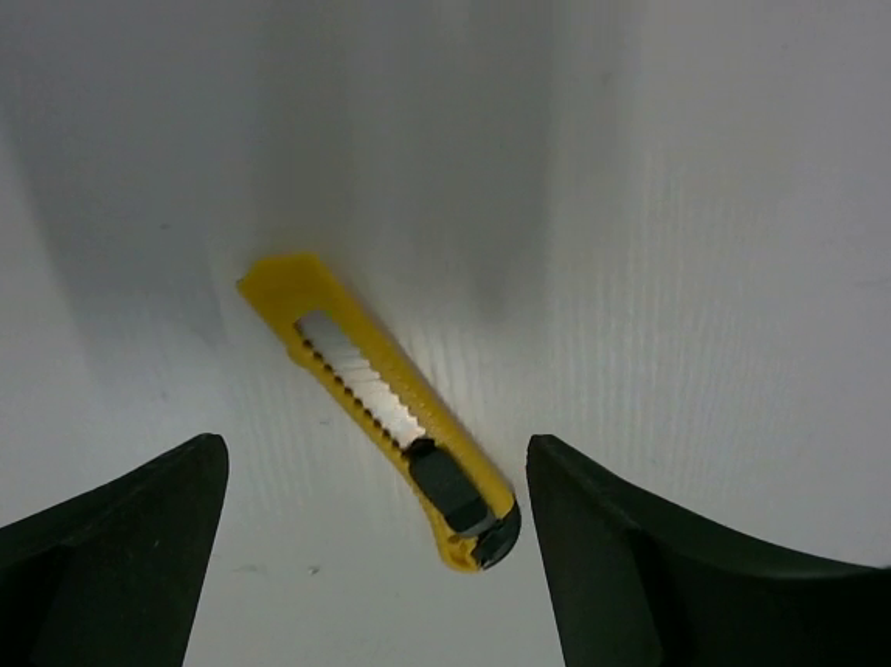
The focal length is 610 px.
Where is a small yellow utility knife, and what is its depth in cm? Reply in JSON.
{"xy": [326, 332], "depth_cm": 16.9}
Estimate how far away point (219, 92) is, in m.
0.146
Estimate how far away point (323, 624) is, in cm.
22.8
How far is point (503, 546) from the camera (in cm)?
20.6
